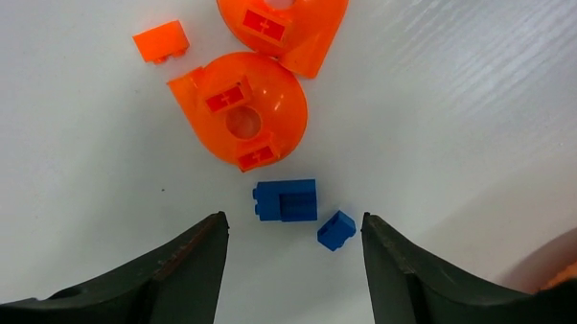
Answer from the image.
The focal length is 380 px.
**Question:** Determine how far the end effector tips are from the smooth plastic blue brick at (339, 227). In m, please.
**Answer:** 0.028 metres

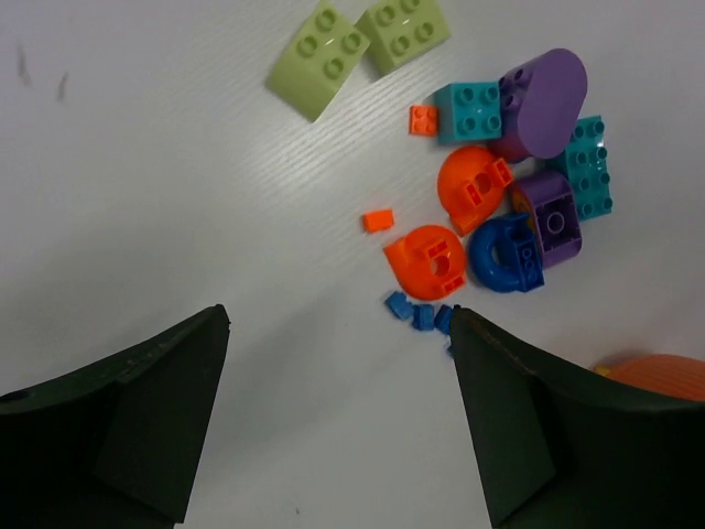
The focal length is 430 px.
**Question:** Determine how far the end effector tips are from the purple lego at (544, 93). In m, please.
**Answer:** 0.186 metres

